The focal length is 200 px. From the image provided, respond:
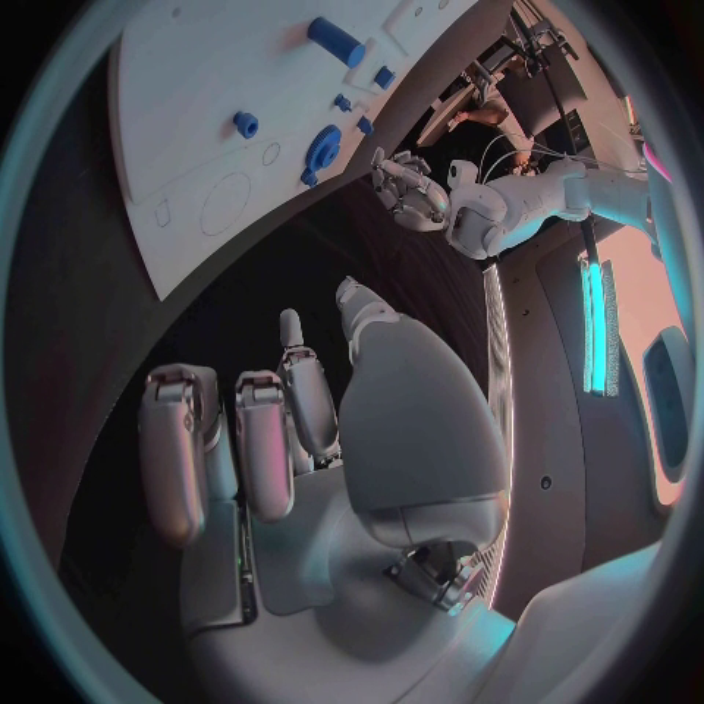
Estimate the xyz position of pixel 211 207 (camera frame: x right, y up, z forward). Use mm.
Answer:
(-123, 106, 138)

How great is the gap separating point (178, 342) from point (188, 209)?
170 mm

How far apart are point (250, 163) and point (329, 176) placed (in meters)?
0.239

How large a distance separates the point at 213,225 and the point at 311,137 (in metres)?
0.142

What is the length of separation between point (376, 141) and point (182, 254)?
0.498 meters

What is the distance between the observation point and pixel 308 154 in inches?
8.05

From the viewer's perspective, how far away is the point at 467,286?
5.962ft

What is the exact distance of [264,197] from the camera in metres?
0.204

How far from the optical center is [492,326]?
206.6 centimetres

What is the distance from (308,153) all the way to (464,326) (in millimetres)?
1765

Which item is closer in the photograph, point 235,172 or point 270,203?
point 235,172

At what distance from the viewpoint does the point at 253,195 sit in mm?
182

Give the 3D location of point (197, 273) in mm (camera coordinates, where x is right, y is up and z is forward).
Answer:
(-203, 85, 215)

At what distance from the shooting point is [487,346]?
1.979 meters

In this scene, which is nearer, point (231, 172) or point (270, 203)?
point (231, 172)

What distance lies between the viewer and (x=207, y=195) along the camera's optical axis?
123 millimetres

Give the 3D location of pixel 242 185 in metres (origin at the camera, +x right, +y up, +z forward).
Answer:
(-0.103, 0.133, 0.154)

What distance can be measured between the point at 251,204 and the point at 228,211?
38 mm

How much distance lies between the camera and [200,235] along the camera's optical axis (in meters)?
0.148

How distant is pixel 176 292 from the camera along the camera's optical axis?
7.60 inches
